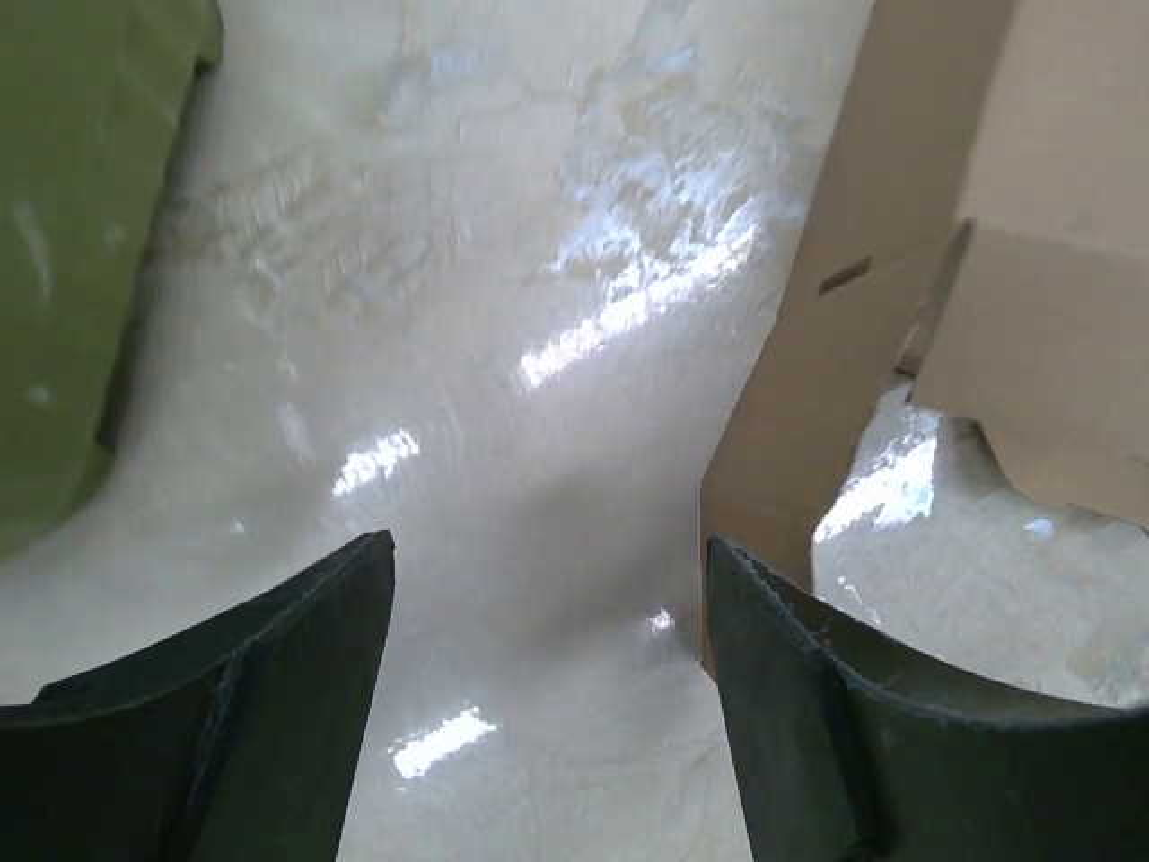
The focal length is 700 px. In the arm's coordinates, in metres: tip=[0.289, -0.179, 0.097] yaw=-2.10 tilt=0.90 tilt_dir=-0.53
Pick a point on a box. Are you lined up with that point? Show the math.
Box: pixel (972, 259)
Spot straight below the gripper: (556, 526)
Error right in the image: about 0.082 m
Error up in the image: about 0.057 m
Image right, in the arm's axes = (cos(yaw), sin(yaw)) = (cos(-2.10), sin(-2.10)) = (-0.505, -0.863)
Image up, in the arm's axes = (-sin(yaw), cos(yaw)) = (0.863, -0.505)
Move = error right * image right + error up * image up = 0.082 * (-0.505, -0.863) + 0.057 * (0.863, -0.505) = (0.008, -0.100) m
Target = tip + move = (0.289, -0.179) + (0.008, -0.100) = (0.297, -0.279) m
Distance to move = sqrt(0.008^2 + (-0.100)^2) = 0.100 m
Lined up (within 0.02 m)? 0.100 >= 0.02, so no
